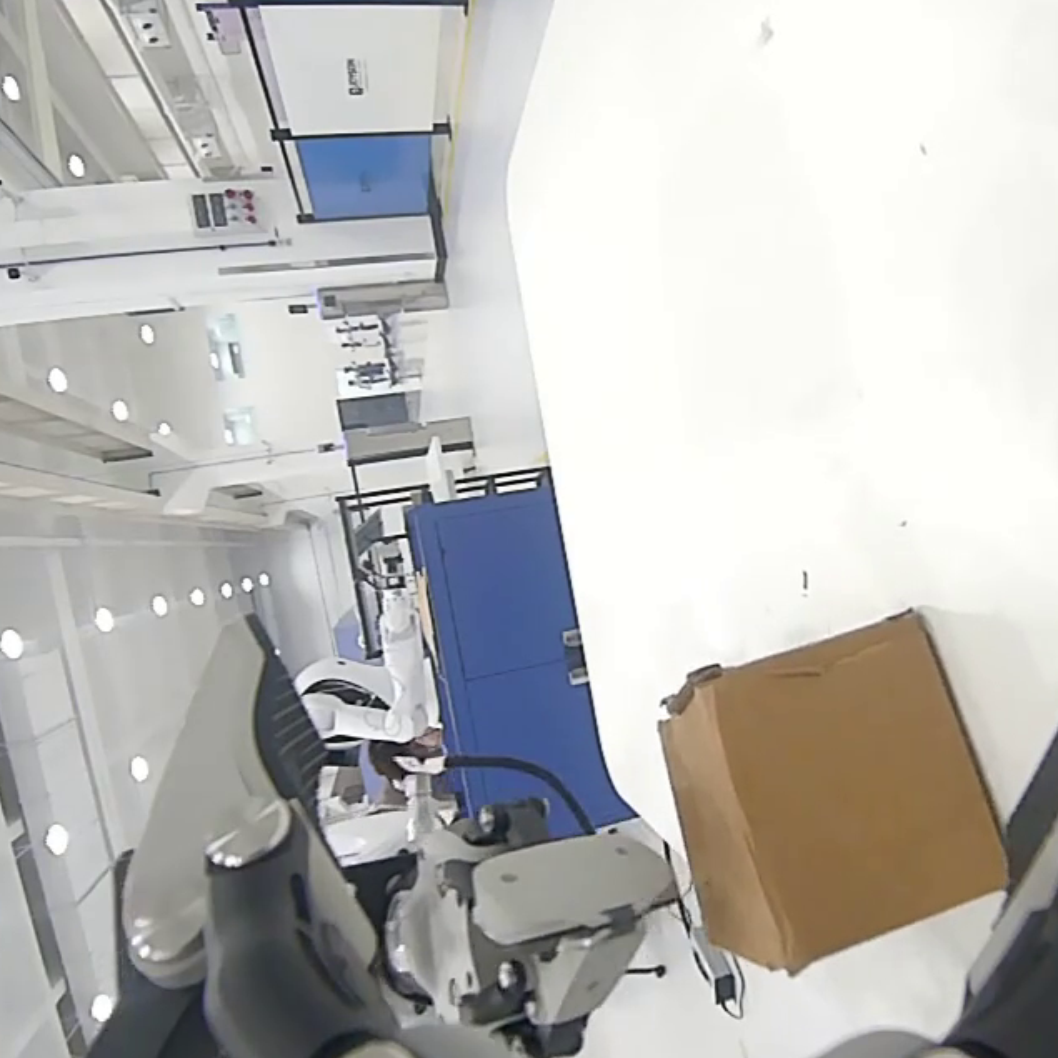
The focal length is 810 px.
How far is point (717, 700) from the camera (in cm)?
24.3
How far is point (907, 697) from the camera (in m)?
0.248
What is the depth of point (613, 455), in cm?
56.8
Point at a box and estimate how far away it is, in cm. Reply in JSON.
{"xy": [832, 797], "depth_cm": 24.0}
